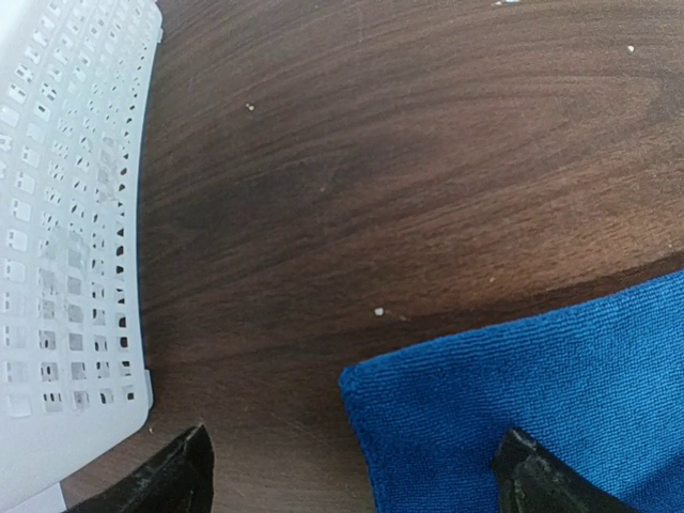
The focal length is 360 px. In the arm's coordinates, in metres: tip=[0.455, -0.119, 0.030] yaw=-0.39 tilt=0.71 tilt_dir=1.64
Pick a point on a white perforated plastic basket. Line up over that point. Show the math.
White perforated plastic basket: at (77, 58)
Spot straight below the gripper: (370, 440)
Gap right in the image ≈ -0.116 m
Gap up in the image ≈ 0.149 m
Image right, in the arm's axes = (cos(yaw), sin(yaw)) = (cos(-0.39), sin(-0.39)) = (0.925, -0.380)
Image up, in the arm's axes = (-sin(yaw), cos(yaw)) = (0.380, 0.925)
Move = gap right · image right + gap up · image up = -0.116 · (0.925, -0.380) + 0.149 · (0.380, 0.925) = (-0.051, 0.182) m
New position = tip + move = (0.455, -0.119) + (-0.051, 0.182) = (0.404, 0.063) m
Length of the move = √((-0.051)² + 0.182²) = 0.189 m
Lined up before moving (within 0.02 m)? 0.189 ≥ 0.02, so no
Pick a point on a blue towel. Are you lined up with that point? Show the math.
Blue towel: at (588, 374)
Spot straight below the gripper: (370, 440)
Gap right in the image ≈ 0.067 m
Gap up in the image ≈ 0.020 m
Image right, in the arm's axes = (cos(yaw), sin(yaw)) = (cos(-0.39), sin(-0.39)) = (0.925, -0.380)
Image up, in the arm's axes = (-sin(yaw), cos(yaw)) = (0.380, 0.925)
Move = gap right · image right + gap up · image up = 0.067 · (0.925, -0.380) + 0.020 · (0.380, 0.925) = (0.070, -0.007) m
New position = tip + move = (0.455, -0.119) + (0.070, -0.007) = (0.525, -0.126) m
Length of the move = √(0.070² + (-0.007)²) = 0.070 m
Lined up (within 0.02 m)? 0.070 ≥ 0.02, so no
